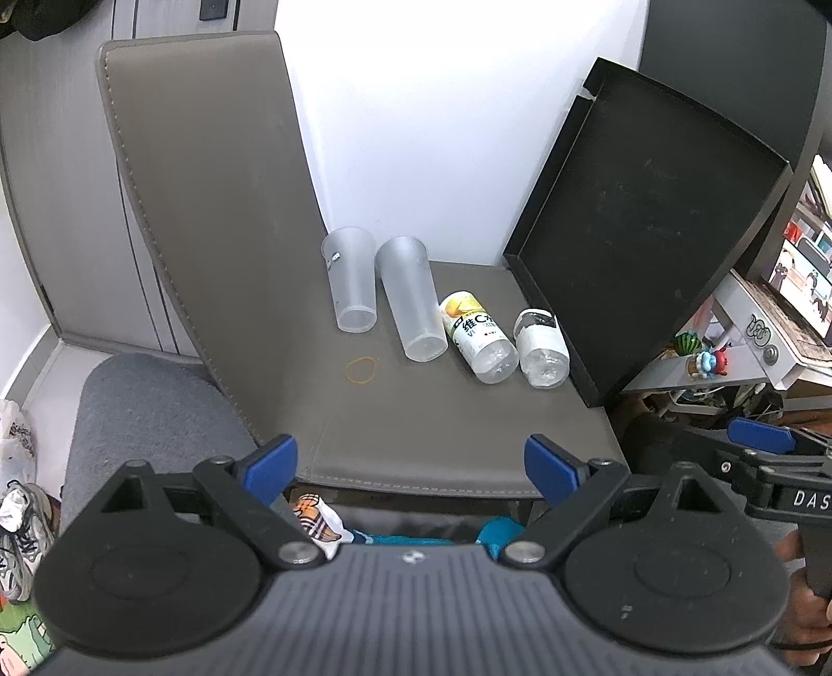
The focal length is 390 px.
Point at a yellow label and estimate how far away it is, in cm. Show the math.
Position in the image: (476, 335)
Edge pixels: (450, 337), (484, 311)
Span in the image = √((484 - 450)² + (337 - 311)²) = 43 px
Physical span ≈ 5.7 cm
Distance from the camera = focal length · physical span / span in the image = 390 · 5.7 / 43 = 51.7 cm
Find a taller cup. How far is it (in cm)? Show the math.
Position in the image: (411, 299)
Edge pixels: (389, 304), (436, 293)
Span in the image = √((436 - 389)² + (304 - 293)²) = 48 px
Physical span ≈ 6.6 cm
Distance from the camera = focal length · physical span / span in the image = 390 · 6.6 / 48 = 53.6 cm
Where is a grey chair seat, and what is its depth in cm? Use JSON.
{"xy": [442, 432], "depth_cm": 43.3}
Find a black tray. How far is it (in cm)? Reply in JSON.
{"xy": [650, 218], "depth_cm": 39.4}
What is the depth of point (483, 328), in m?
0.485
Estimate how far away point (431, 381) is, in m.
0.483
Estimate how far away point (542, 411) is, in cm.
47.6
